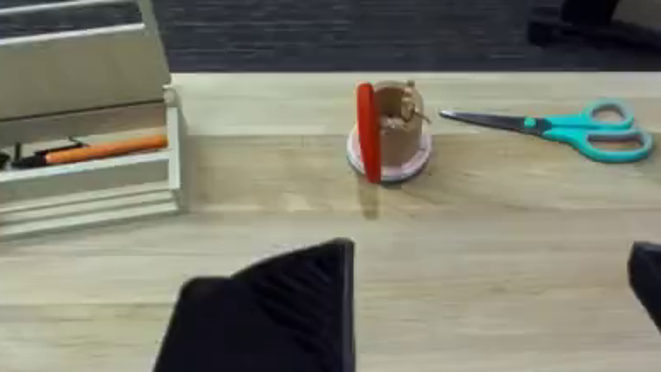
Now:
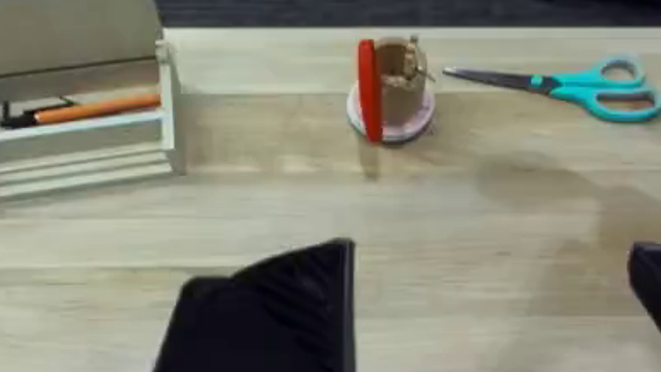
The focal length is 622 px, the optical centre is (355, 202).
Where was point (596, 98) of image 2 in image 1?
[587, 139]
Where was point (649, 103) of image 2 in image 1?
[638, 144]
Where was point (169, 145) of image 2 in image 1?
[175, 185]
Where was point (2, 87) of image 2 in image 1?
[15, 129]
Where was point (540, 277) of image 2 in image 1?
[536, 312]
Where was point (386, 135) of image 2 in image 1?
[385, 175]
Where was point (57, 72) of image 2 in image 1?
[68, 115]
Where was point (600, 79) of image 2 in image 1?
[590, 121]
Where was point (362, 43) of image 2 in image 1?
[361, 87]
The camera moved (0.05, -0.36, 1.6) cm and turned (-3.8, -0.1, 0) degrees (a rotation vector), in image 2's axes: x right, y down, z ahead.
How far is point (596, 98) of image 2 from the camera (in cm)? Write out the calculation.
Match in image 1: (587, 139)
Lens distortion: small
Without the rotation = (587, 139) rotated by (3.8, 0.1, 0) degrees = (590, 97)
Disparity in x = 590 - 596 = -6 px, too small to triangulate
Depth by eye ≈ 59.4 cm
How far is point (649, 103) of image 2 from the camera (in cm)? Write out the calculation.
Match in image 1: (638, 144)
Lens distortion: small
Without the rotation = (638, 144) rotated by (3.8, 0.1, 0) degrees = (642, 102)
Disparity in x = 642 - 649 = -7 px, too small to triangulate
Depth by eye ≈ 59.9 cm
